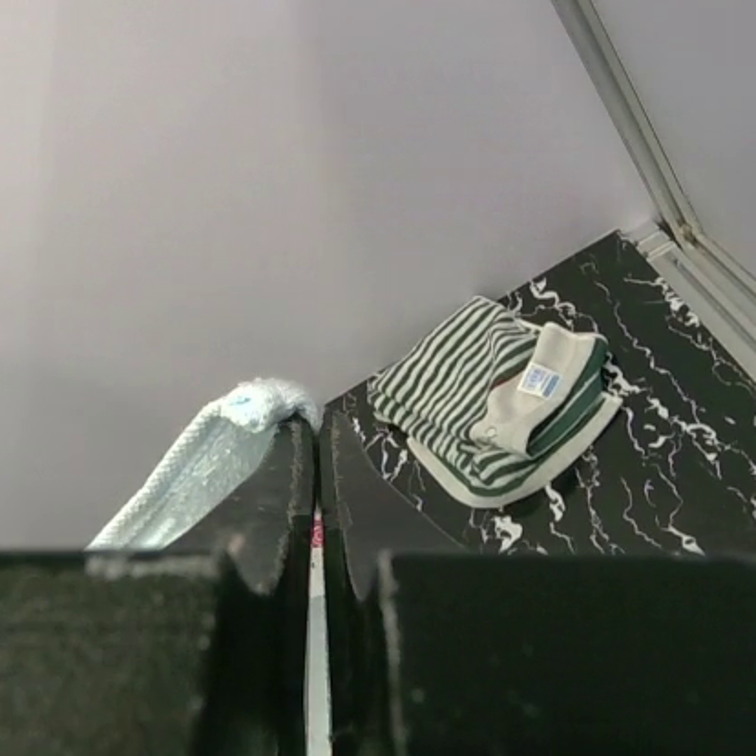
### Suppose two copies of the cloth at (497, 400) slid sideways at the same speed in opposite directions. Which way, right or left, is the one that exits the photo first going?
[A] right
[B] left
A

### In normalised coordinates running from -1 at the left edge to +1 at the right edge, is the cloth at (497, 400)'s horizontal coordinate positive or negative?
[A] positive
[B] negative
A

